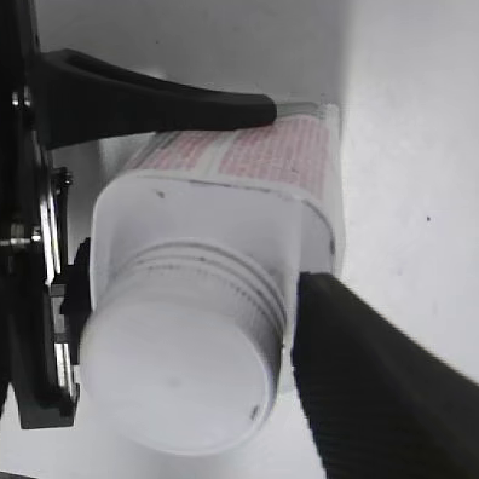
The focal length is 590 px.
### To point the jaws dead-on at the bottle located at (235, 186), how much should they move horizontally and vertically in the gripper's own frame?
Needs 0.7 inches to the right and 0.9 inches up to point at the bottle located at (235, 186).

### Would the bottle located at (235, 186) remain out ahead of the end effector after it moves 1 inch forward?
Nope.

### Tell me the sideways distance I'd have to cover to line up with the cap located at (182, 369).
About 0.2 inches to the right, I think.

